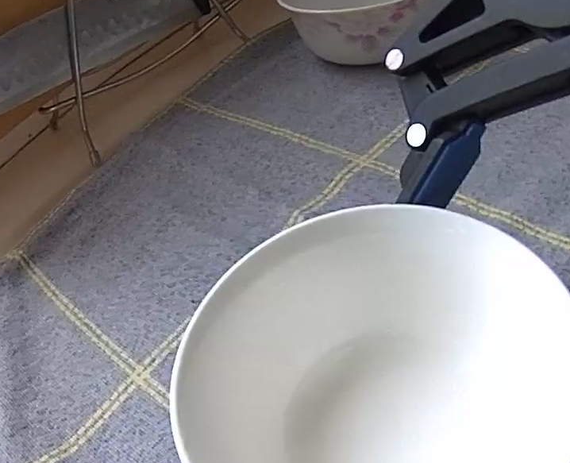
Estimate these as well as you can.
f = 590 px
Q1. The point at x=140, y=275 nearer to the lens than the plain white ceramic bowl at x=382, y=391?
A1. no

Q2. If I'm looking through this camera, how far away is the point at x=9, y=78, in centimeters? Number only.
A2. 33.8

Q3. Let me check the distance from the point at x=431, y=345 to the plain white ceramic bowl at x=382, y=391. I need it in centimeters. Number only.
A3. 2.0

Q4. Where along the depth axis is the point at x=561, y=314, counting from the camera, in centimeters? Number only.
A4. 14.2

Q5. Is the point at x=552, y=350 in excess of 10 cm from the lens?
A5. yes

